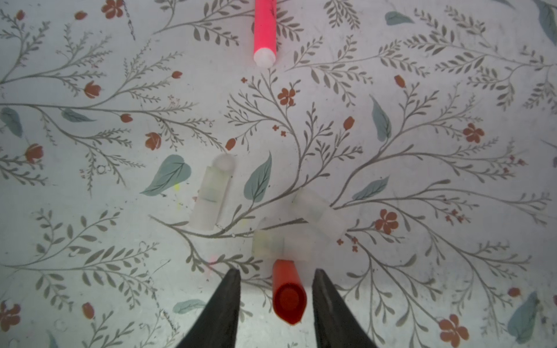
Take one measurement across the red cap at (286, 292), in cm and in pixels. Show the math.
Actual span ~ 1.5 cm
Endpoints: (272, 292), (304, 292)
Apparent span = 304 - 272 = 32 px
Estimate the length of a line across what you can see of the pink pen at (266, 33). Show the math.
Actual span ~ 1.5 cm
Endpoints: (254, 33), (276, 34)
Apparent span = sqrt((276 - 254)**2 + (34 - 33)**2) = 22 px
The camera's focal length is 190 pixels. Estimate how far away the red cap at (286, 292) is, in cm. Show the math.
Depth = focal length * actual span / apparent span = 190 * 1.5 / 32 = 8.9 cm
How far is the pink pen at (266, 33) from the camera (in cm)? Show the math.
Depth = focal length * actual span / apparent span = 190 * 1.5 / 22 = 13.0 cm
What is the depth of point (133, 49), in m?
0.14
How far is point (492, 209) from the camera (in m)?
0.14
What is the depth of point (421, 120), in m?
0.14
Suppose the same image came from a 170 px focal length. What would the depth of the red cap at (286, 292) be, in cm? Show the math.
Depth = focal length * actual span / apparent span = 170 * 1.5 / 32 = 8.0 cm
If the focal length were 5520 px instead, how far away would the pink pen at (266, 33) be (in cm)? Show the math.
Depth = focal length * actual span / apparent span = 5520 * 1.5 / 22 = 376.4 cm
